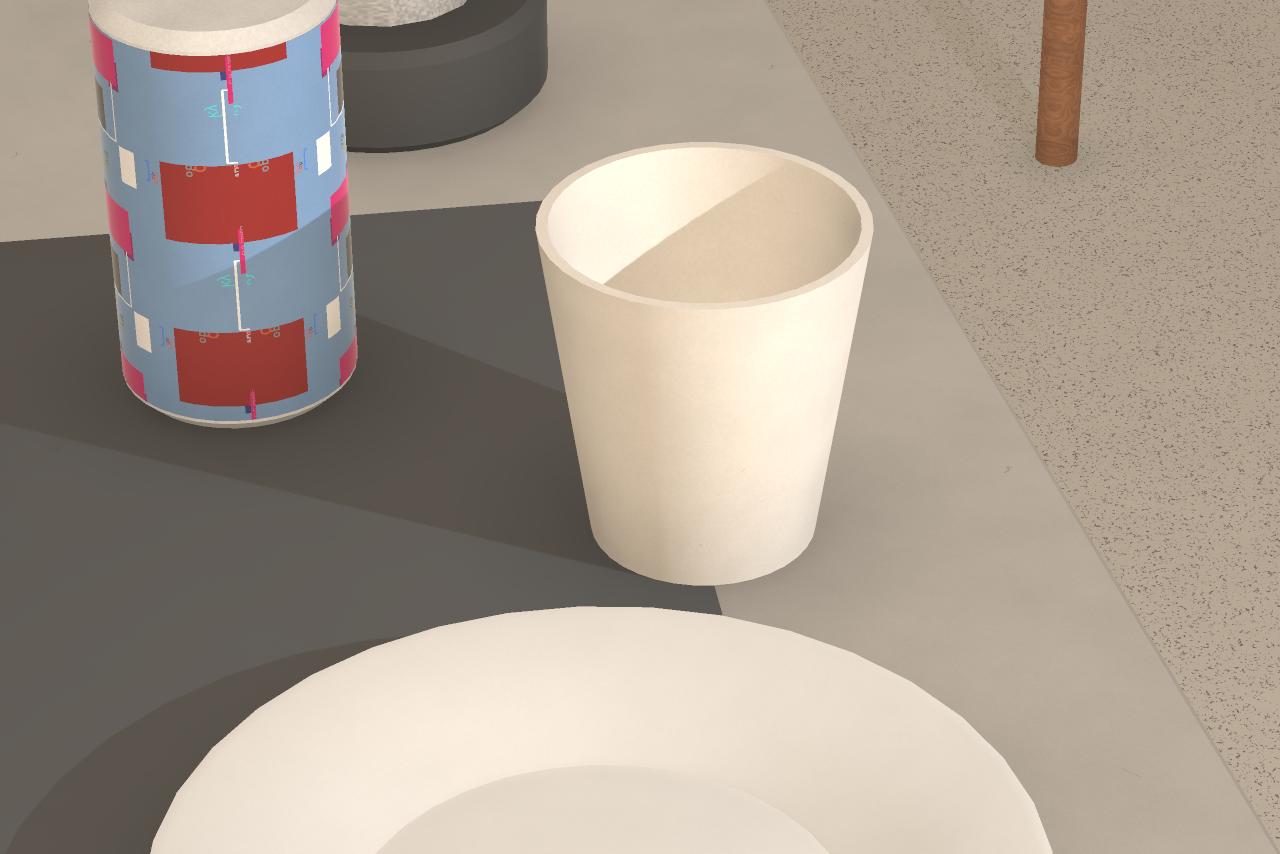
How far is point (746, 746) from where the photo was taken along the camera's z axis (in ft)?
2.922

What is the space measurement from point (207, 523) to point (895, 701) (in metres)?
0.205

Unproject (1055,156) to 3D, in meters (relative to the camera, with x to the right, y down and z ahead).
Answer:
(0.275, -0.179, 2.459)

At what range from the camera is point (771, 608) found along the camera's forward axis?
954 millimetres

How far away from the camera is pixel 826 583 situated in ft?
3.160

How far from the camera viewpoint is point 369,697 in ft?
2.936

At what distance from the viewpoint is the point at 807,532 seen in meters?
0.971

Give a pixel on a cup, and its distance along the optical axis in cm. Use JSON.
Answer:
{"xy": [703, 381], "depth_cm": 91.6}

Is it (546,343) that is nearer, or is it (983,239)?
(546,343)

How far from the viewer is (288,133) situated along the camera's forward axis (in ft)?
3.212

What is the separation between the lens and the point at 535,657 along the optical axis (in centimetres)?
90.9

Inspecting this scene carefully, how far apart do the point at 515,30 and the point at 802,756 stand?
351 millimetres

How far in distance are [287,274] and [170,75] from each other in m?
0.068

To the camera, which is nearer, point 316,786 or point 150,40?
point 316,786

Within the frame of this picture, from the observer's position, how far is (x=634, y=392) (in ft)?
3.031

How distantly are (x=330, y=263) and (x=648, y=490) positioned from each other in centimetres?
12.6

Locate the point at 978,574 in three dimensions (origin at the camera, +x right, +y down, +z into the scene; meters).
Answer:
(0.088, 0.038, 0.966)

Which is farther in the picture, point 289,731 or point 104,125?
point 104,125
